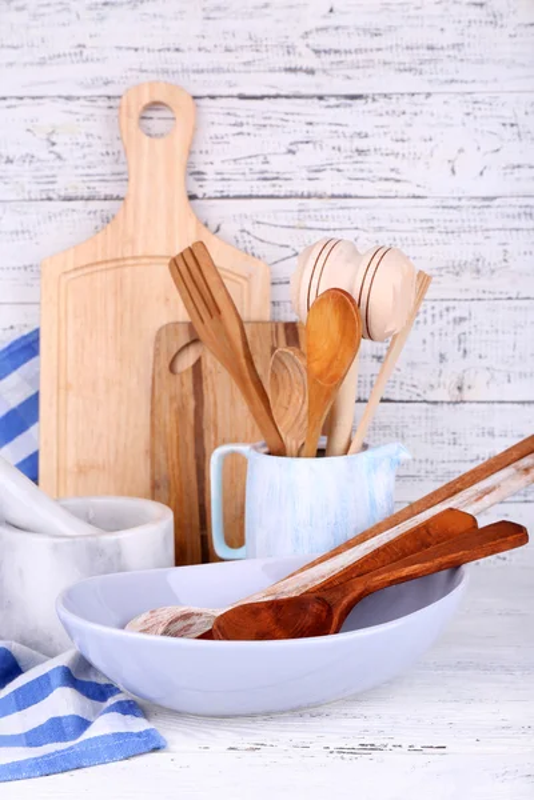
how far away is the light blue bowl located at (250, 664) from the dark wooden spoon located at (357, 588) 11.5 centimeters
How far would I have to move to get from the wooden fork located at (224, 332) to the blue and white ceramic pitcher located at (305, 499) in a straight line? 17.0 centimeters
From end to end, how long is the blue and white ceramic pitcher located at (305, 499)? 15.3 centimeters
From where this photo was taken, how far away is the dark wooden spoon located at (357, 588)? 103.2 centimeters
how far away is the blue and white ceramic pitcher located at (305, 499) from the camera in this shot 116.3 centimeters
